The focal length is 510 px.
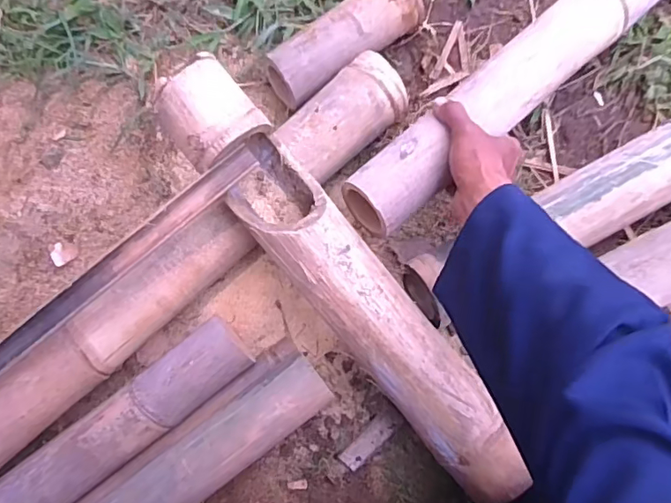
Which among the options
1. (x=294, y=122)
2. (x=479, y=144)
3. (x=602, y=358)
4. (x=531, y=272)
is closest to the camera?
(x=602, y=358)

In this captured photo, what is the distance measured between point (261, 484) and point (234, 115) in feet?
1.470

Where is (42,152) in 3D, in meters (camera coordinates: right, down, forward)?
(-0.387, -0.126, 0.671)

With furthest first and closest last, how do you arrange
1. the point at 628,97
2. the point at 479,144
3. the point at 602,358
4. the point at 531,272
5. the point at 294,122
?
the point at 628,97
the point at 294,122
the point at 479,144
the point at 531,272
the point at 602,358

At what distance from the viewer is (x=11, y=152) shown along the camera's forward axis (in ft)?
2.192

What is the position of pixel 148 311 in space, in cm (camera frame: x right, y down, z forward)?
(-21.9, 7.2, 57.5)

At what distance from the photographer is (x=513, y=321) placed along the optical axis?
393 mm

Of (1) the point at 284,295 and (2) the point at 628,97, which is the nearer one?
(1) the point at 284,295

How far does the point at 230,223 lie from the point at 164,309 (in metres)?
0.129

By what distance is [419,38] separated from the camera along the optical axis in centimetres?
76.6

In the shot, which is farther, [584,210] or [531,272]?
[584,210]

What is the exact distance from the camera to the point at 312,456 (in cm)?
62.6

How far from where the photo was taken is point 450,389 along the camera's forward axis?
0.533 metres

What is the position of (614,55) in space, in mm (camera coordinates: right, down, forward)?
(366, -251, 745)

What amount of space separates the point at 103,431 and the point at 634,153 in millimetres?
669

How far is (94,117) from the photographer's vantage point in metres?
0.685

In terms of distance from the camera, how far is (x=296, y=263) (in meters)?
0.535

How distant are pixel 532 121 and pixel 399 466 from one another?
0.497 meters

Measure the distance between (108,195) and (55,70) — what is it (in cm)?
17.0

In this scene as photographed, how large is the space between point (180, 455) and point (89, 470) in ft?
0.368

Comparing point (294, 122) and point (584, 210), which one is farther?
point (294, 122)

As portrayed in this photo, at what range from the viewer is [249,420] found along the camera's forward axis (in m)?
0.551

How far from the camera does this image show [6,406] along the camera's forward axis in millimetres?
523
